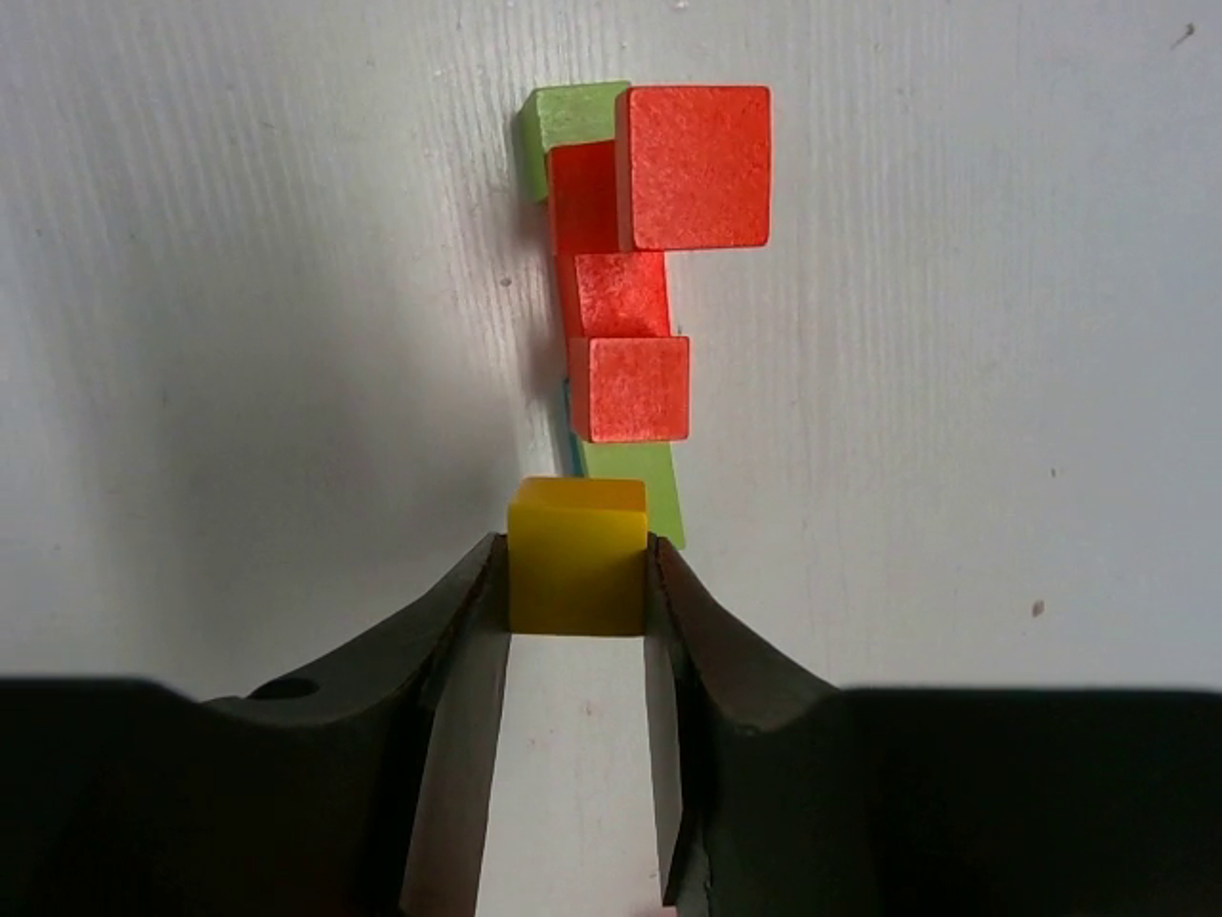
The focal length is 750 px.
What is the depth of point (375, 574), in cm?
22.3
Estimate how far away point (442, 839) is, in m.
0.078
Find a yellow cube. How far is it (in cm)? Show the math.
Position in the image: (579, 530)
Endpoints: (577, 478), (577, 635)
Span in the image = 635 - 478 = 157 px
Real span ≈ 3.0 cm
Depth = focal length × real span / span in the image = 750 × 3.0 / 157 = 14.3 cm
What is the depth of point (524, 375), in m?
0.220
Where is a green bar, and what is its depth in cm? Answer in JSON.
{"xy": [558, 115], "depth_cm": 18.0}
